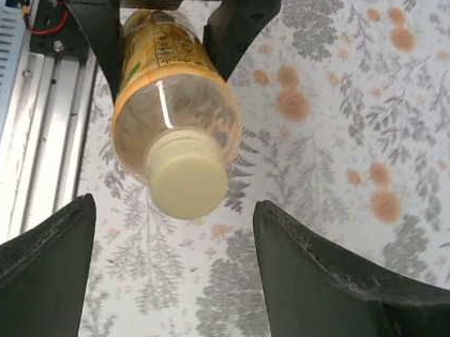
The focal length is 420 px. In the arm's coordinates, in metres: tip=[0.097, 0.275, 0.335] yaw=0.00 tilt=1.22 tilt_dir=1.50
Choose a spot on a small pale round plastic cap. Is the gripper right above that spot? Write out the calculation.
Small pale round plastic cap: at (188, 172)
Going straight down, the gripper lands at: (170, 212)
Error right in the picture ≈ 0.005 m
Error up in the picture ≈ 0.013 m
Picture right, in the arm's axes = (cos(yaw), sin(yaw)) = (cos(0.00), sin(0.00)) = (1.000, 0.000)
Picture up, in the arm's axes = (-sin(yaw), cos(yaw)) = (0.000, 1.000)
Move = error right × picture right + error up × picture up = 0.005 × (1.000, 0.000) + 0.013 × (0.000, 1.000) = (0.005, 0.013) m
New position = tip + move = (0.097, 0.275) + (0.005, 0.013) = (0.102, 0.288) m
Length of the move = √(0.005² + 0.013²) = 0.014 m
Lined up (within 0.02 m)? 0.014 < 0.02, so yes
